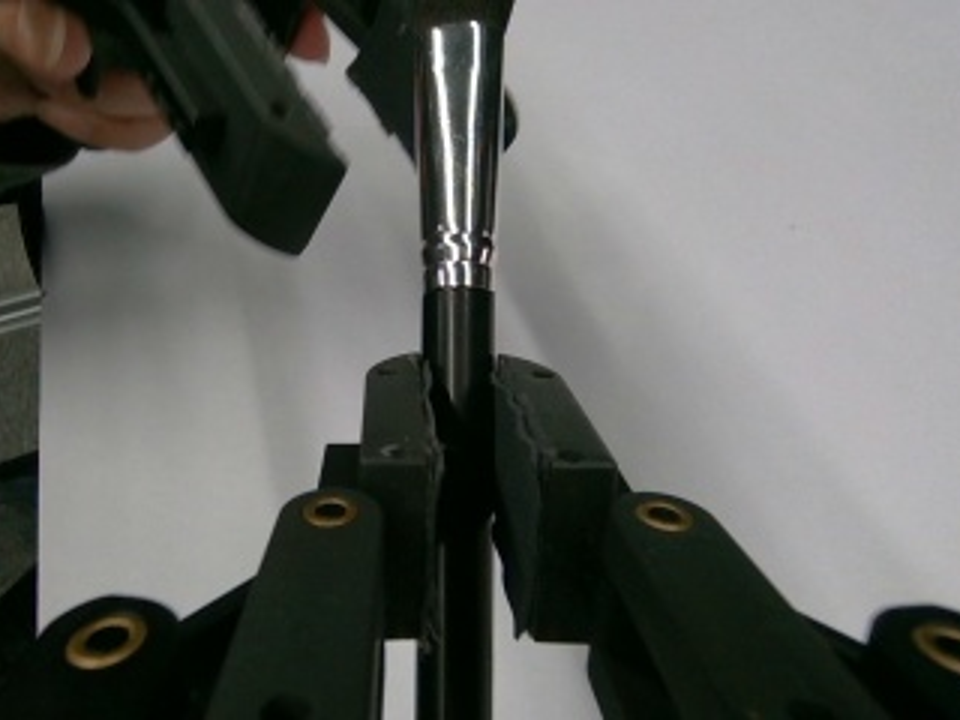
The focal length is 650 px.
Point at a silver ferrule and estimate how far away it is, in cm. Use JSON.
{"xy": [460, 46], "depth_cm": 8.8}
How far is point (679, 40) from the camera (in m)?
0.343
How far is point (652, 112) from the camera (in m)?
0.311
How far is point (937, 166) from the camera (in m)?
0.271
